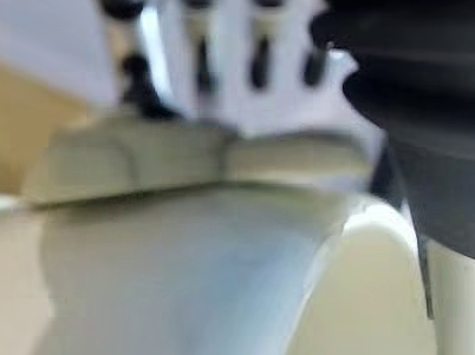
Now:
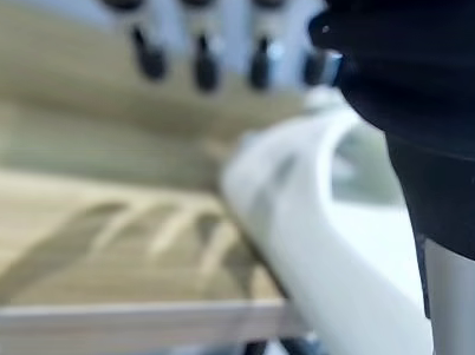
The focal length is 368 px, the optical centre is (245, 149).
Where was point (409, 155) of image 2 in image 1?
on the gripper
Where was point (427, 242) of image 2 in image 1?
on the gripper
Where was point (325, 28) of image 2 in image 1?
on the gripper
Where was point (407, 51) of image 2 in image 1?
on the gripper
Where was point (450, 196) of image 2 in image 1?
on the gripper
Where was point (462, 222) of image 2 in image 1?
on the gripper
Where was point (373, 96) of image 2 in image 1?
on the gripper
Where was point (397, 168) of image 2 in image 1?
on the gripper
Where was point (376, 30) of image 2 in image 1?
on the gripper
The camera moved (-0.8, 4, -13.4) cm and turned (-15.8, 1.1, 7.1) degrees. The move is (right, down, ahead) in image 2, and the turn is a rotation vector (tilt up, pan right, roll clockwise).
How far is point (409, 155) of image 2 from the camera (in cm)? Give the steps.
Same point in image 1: it moves with the camera, so can't triangulate
Depth ≈ 8.6 cm
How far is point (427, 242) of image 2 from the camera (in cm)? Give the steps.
Same point in image 1: it moves with the camera, so can't triangulate
Depth ≈ 9.5 cm
